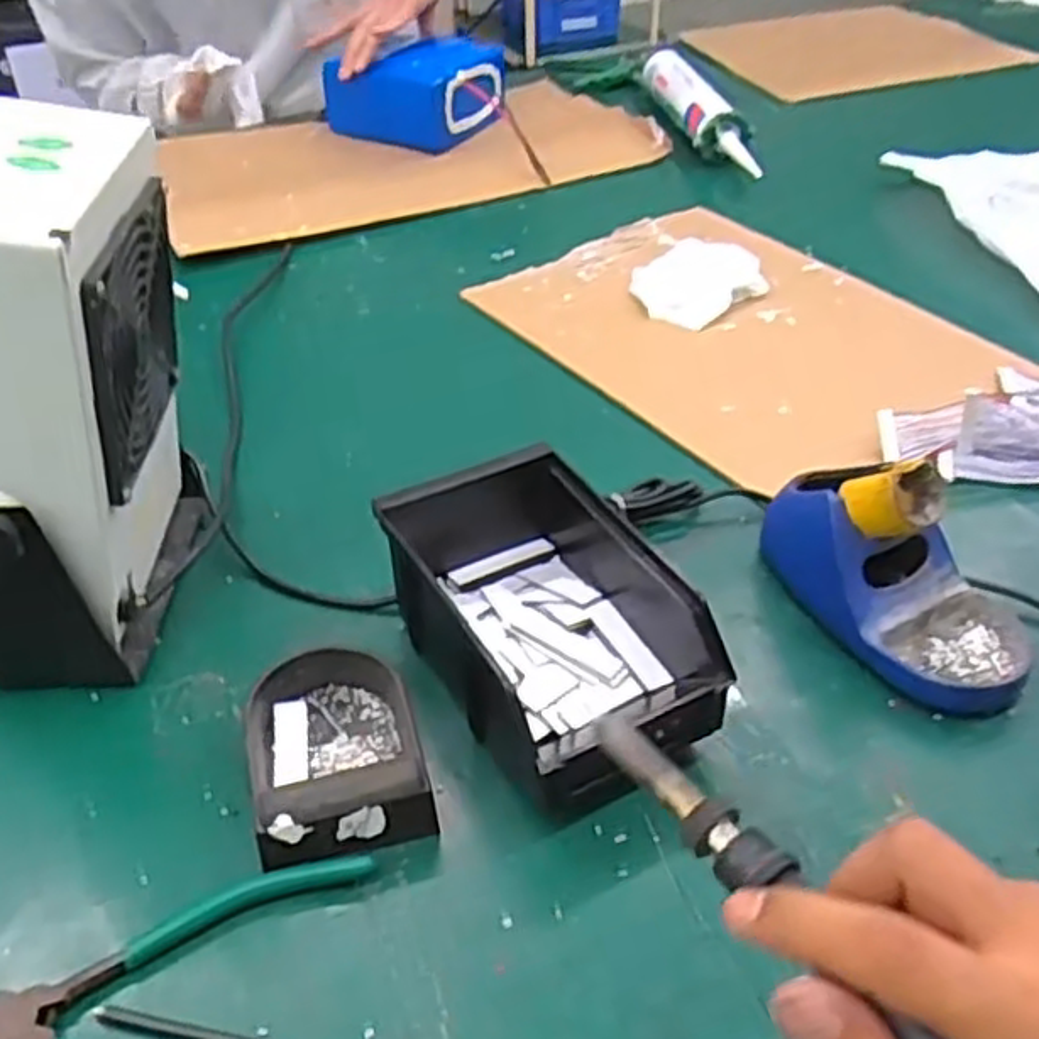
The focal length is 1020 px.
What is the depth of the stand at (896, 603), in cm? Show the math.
Opposite edges: (826, 470), (961, 716)
Physical size ≈ 14.5 cm
Size in pixels = √((961 - 826)² + (716 - 470)²) = 281 px
Depth = focal length × physical size / size in pixels = 1020 × 14.5 / 281 = 52.6 cm
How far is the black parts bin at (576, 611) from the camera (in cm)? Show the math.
Opposite edges: (421, 483), (630, 790)
Physical size ≈ 18.4 cm
Size in pixels = √((630 - 421)² + (790 - 483)²) = 371 px
Depth = focal length × physical size / size in pixels = 1020 × 18.4 / 371 = 50.6 cm
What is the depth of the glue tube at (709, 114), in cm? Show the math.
Opposite edges: (646, 59), (763, 176)
Physical size ≈ 16.8 cm
Size in pixels = √((763 - 646)² + (176 - 59)²) = 165 px
Depth = focal length × physical size / size in pixels = 1020 × 16.8 / 165 = 103.9 cm
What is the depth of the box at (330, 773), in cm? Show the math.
Opposite edges: (309, 651), (352, 852)
Physical size ≈ 9.4 cm
Size in pixels = √((352 - 309)² + (852 - 651)²) = 206 px
Depth = focal length × physical size / size in pixels = 1020 × 9.4 / 206 = 46.5 cm
